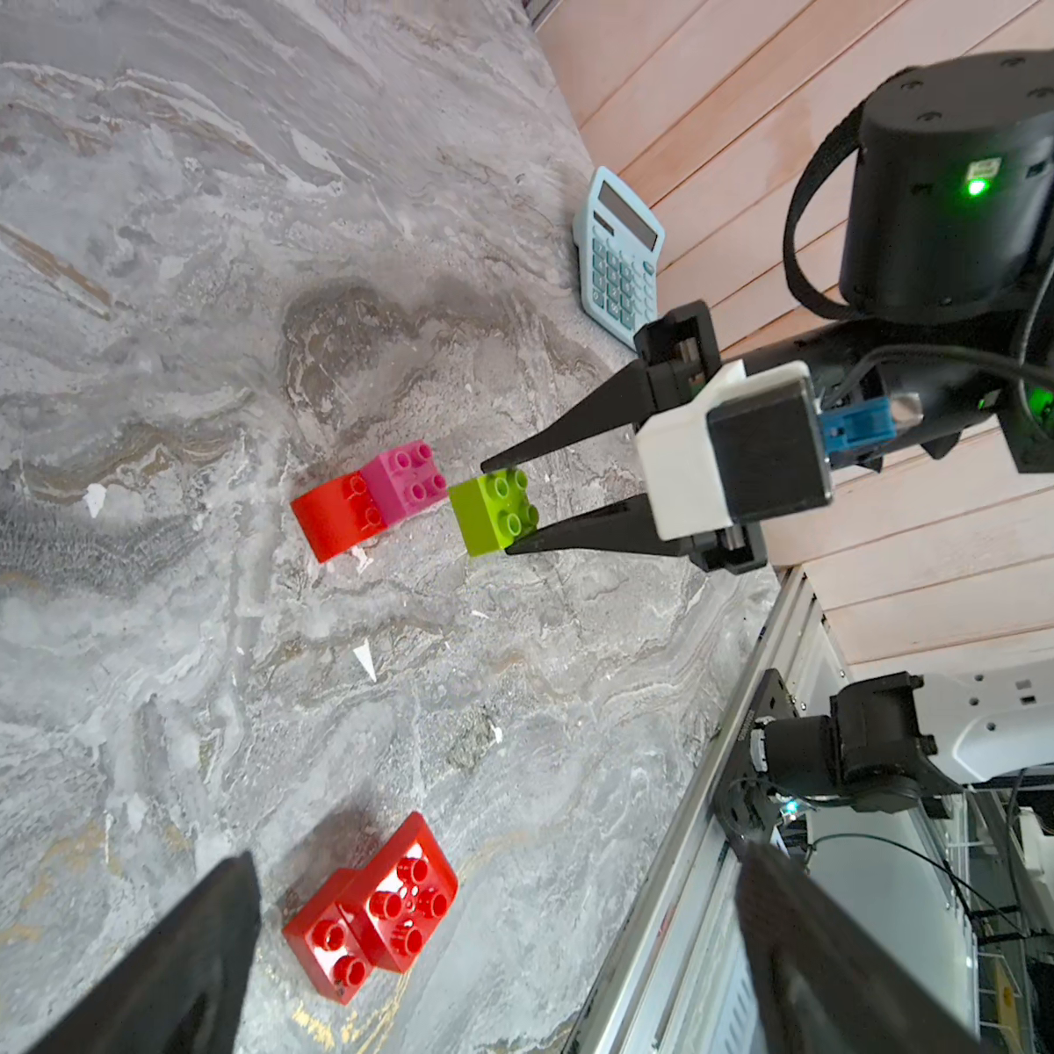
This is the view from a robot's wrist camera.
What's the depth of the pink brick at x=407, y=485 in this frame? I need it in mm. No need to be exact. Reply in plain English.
The pink brick at x=407, y=485 has a depth from the camera of 290mm.
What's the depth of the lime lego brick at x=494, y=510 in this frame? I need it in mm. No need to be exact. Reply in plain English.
The lime lego brick at x=494, y=510 has a depth from the camera of 252mm.
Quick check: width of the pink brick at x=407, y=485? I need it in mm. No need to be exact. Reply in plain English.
The estimated width of the pink brick at x=407, y=485 is 35mm.
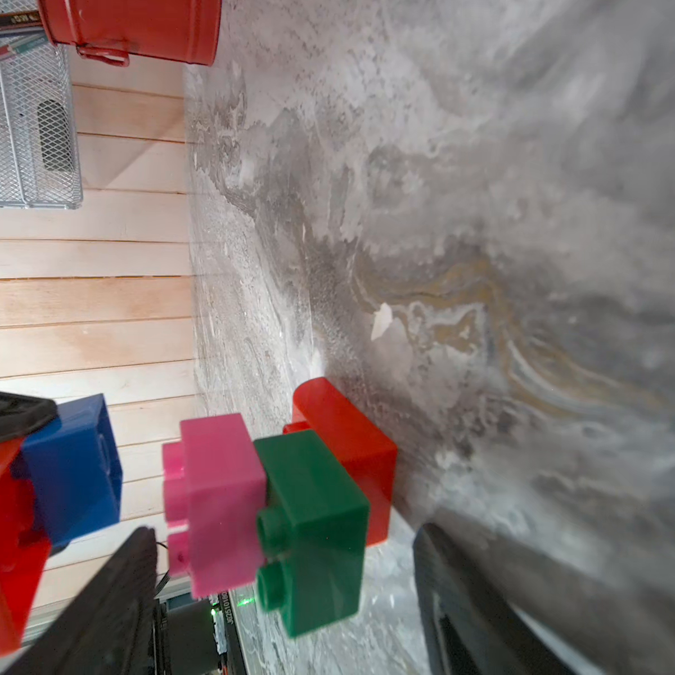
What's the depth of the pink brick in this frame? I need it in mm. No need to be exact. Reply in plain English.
The pink brick has a depth from the camera of 91mm.
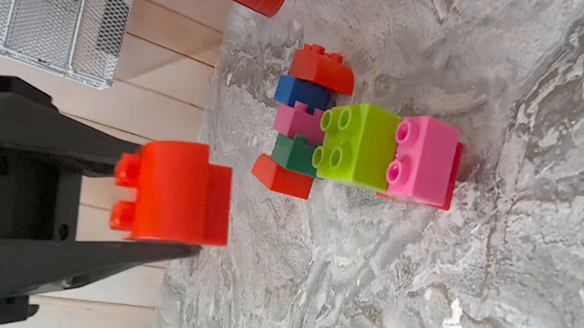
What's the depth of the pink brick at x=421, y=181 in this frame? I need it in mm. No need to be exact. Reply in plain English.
The pink brick at x=421, y=181 has a depth from the camera of 187mm.
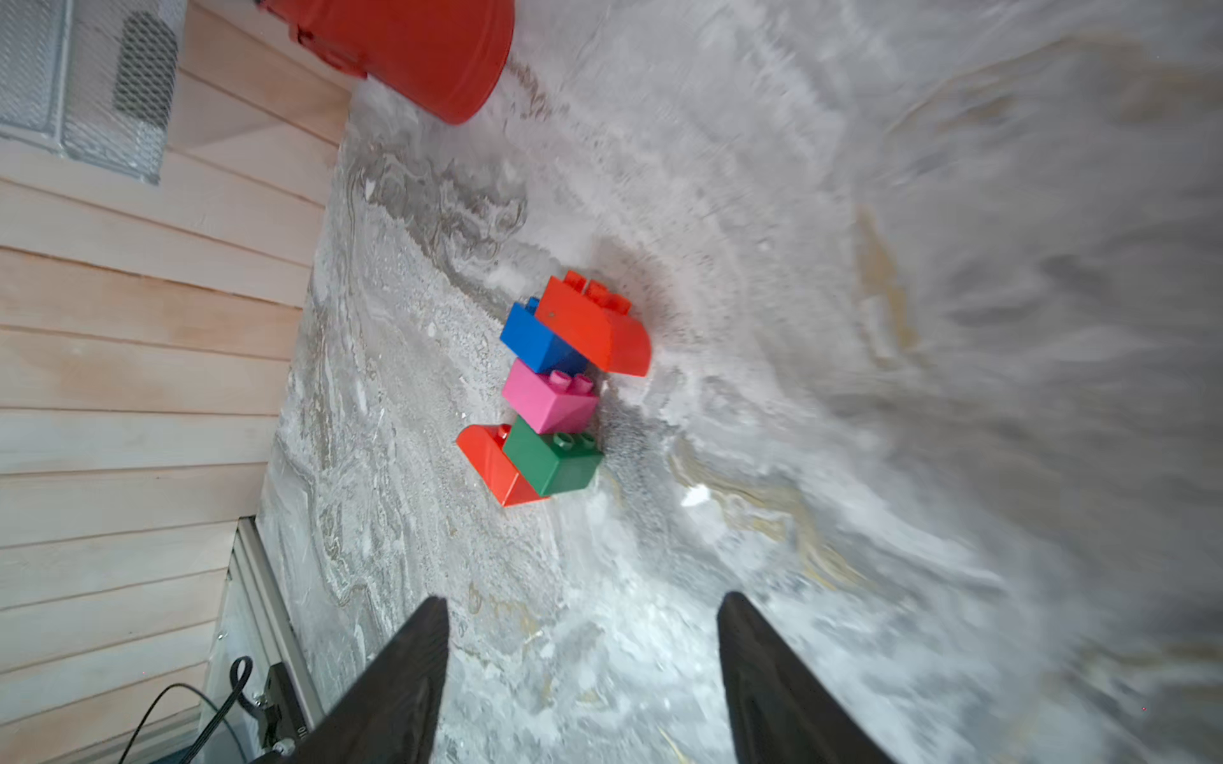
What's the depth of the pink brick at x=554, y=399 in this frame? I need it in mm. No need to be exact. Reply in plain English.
The pink brick at x=554, y=399 has a depth from the camera of 178mm.
